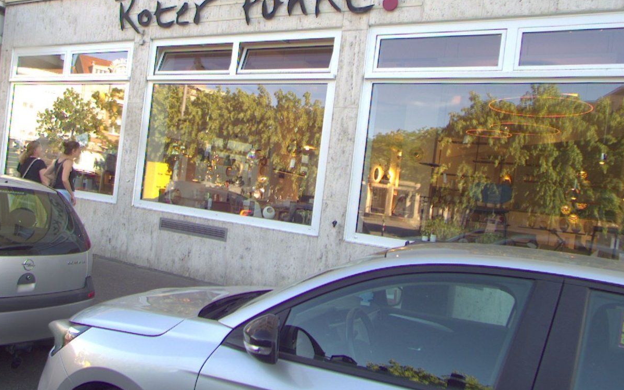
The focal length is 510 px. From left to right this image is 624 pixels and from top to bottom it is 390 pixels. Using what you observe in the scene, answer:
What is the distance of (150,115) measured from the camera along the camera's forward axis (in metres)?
7.93

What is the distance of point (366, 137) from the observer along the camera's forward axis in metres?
6.47

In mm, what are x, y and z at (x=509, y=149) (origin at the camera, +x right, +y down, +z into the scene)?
(5683, -1265, 15693)

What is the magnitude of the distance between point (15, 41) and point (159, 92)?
3657mm

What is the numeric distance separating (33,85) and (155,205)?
377cm

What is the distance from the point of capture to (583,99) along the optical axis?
6.65m

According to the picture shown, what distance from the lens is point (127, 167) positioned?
807 centimetres

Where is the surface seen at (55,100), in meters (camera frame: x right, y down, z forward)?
(-5.51, -1.96, 10.50)

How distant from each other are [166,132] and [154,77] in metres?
0.92

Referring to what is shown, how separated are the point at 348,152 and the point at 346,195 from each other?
0.52 meters

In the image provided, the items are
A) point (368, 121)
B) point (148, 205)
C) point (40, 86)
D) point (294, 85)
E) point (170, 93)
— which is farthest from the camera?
point (40, 86)

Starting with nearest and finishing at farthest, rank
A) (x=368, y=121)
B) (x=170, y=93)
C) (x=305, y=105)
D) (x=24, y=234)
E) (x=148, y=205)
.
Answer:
1. (x=24, y=234)
2. (x=368, y=121)
3. (x=148, y=205)
4. (x=170, y=93)
5. (x=305, y=105)

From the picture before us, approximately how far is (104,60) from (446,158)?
42.3ft

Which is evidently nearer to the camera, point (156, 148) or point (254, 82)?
point (254, 82)

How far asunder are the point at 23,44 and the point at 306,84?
6.09 metres

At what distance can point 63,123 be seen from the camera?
10.7 meters

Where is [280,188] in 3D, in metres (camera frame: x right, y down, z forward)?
(-0.80, -0.15, 12.35)

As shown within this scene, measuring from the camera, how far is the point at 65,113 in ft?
35.2

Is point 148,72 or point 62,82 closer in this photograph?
point 148,72

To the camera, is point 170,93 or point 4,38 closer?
point 170,93

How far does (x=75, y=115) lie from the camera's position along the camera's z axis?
1098 centimetres

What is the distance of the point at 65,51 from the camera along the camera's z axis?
8875 millimetres

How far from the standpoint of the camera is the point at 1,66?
11580mm
